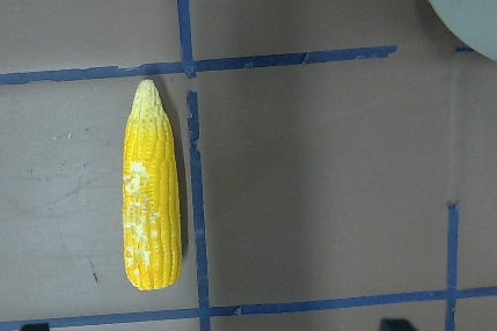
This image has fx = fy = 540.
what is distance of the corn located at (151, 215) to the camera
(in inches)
18.3
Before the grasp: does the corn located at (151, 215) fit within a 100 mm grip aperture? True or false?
True.
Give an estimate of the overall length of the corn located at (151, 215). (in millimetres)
185
